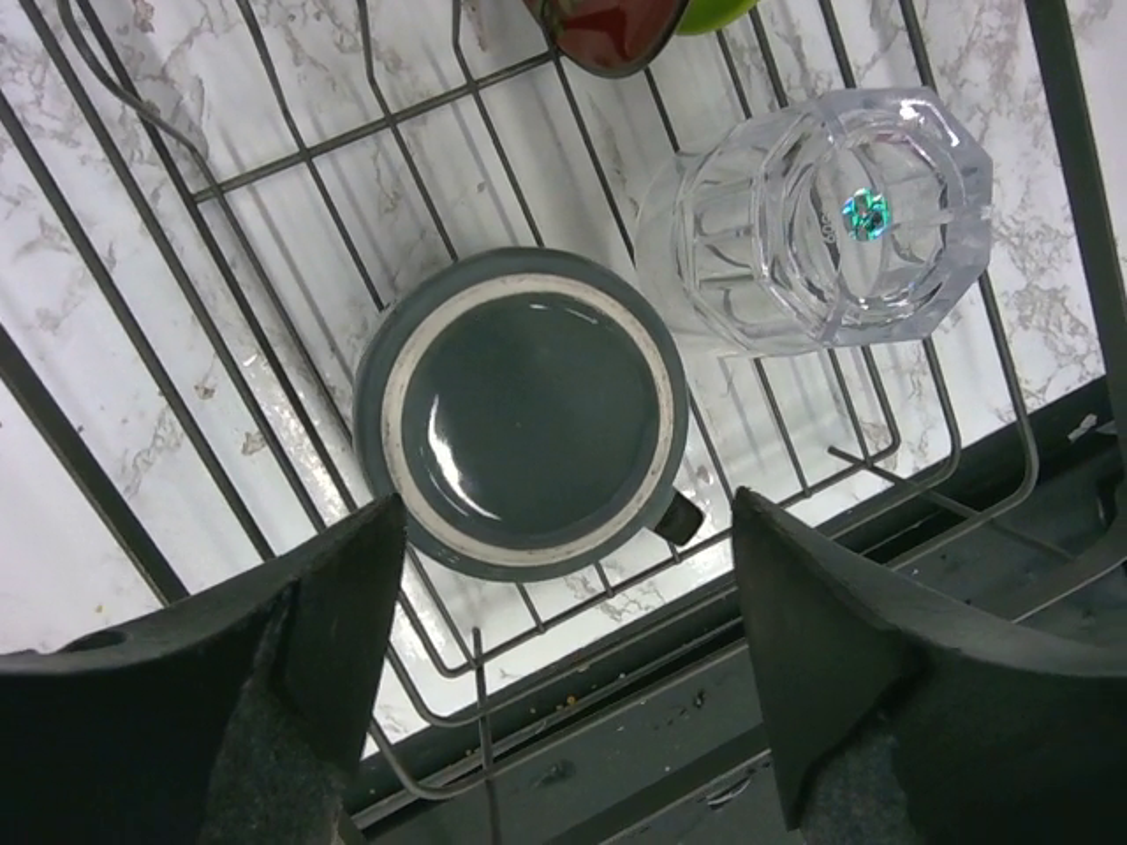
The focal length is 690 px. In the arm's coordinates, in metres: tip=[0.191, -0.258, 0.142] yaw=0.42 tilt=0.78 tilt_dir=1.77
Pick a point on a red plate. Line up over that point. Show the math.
Red plate: pixel (611, 36)
Going straight down, the gripper lands at: (550, 492)
Error right in the picture ≈ 0.027 m
Error up in the picture ≈ 0.125 m
Picture right, in the arm's axes = (cos(yaw), sin(yaw)) = (cos(0.42), sin(0.42)) = (0.913, 0.408)
Picture up, in the arm's axes = (-sin(yaw), cos(yaw)) = (-0.408, 0.913)
Move = error right * picture right + error up * picture up = 0.027 * (0.913, 0.408) + 0.125 * (-0.408, 0.913) = (-0.026, 0.125) m
New position = tip + move = (0.191, -0.258) + (-0.026, 0.125) = (0.165, -0.133) m
Distance to move = sqrt((-0.026)^2 + 0.125^2) = 0.128 m
Lined up before moving (within 0.02 m)? 0.128 >= 0.02, so no
